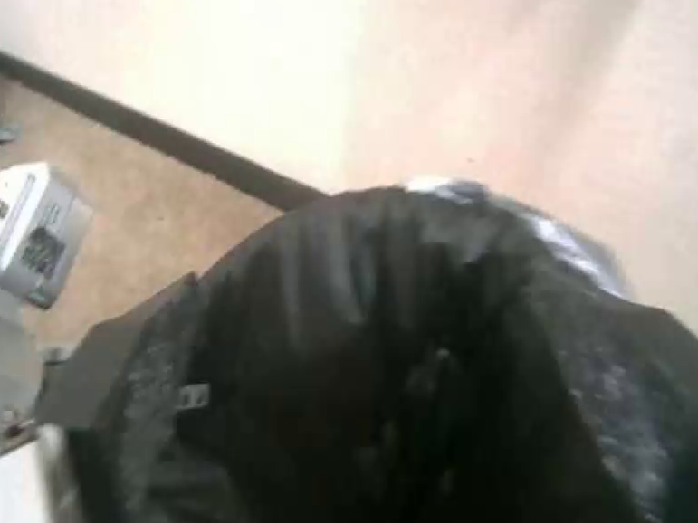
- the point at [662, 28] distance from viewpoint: 373 millimetres
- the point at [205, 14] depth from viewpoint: 608 millimetres
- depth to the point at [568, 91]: 433 millimetres
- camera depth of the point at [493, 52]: 447 millimetres
